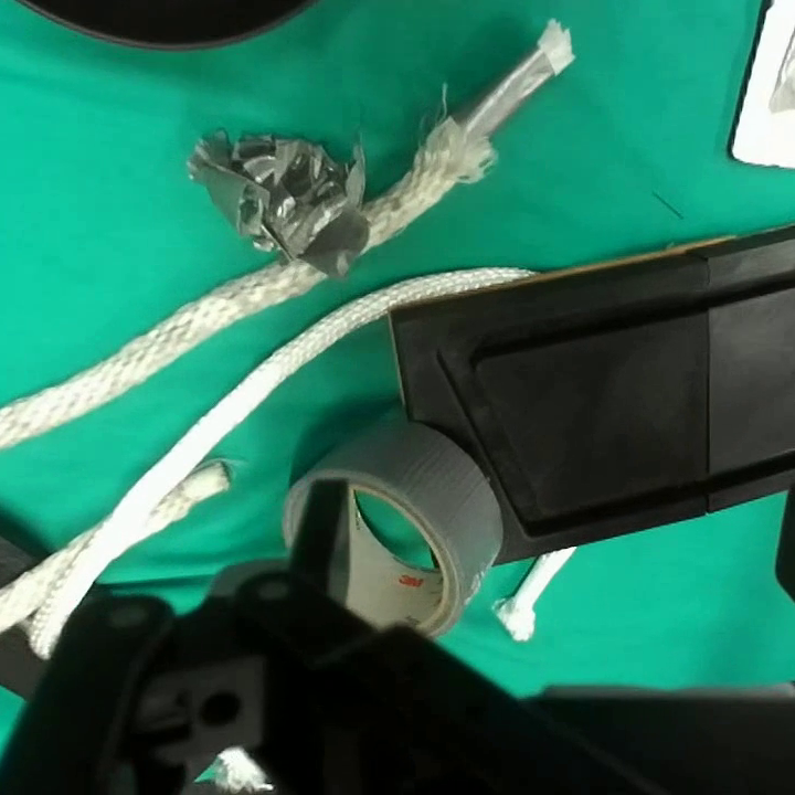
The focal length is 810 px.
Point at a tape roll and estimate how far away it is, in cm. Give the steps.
Location: (400, 465)
Edges: (331, 453), (472, 596)
Apparent size = sqrt((472 - 331)^2 + (596 - 453)^2) = 201 px
Real size: about 8.9 cm
Distance = focal length * real size / apparent size = 810 * 8.9 / 201 = 35.9 cm
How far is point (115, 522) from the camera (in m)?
0.379
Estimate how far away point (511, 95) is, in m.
0.353
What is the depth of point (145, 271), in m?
0.367
